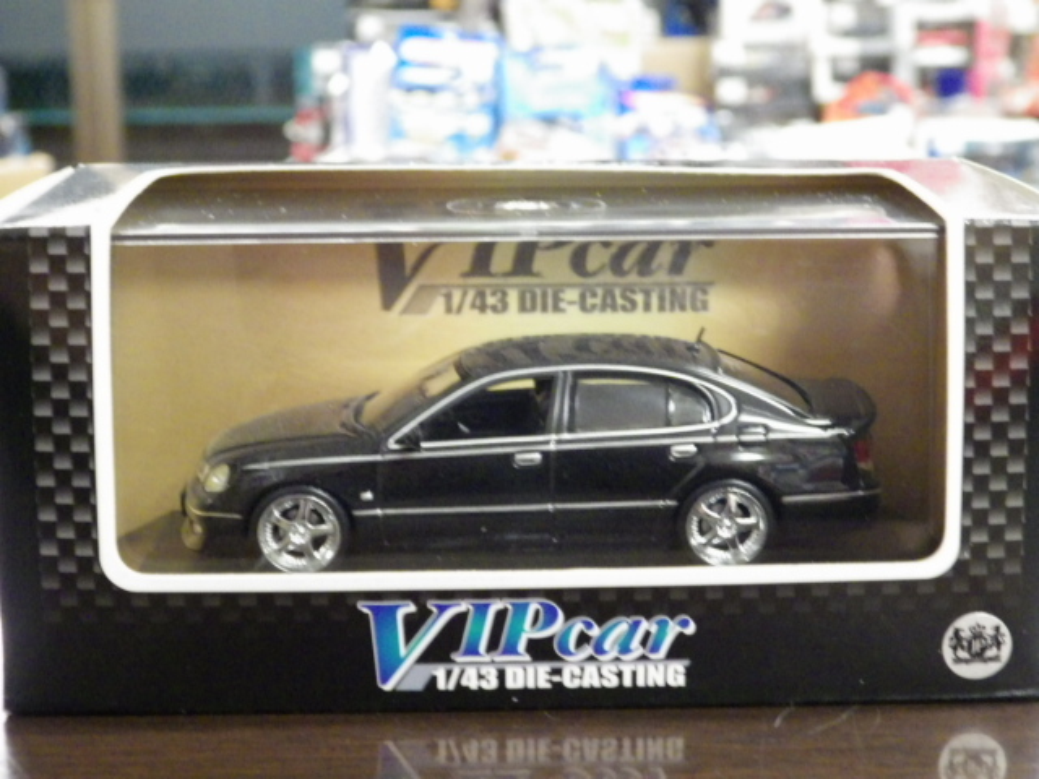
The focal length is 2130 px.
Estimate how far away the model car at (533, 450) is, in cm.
34.2
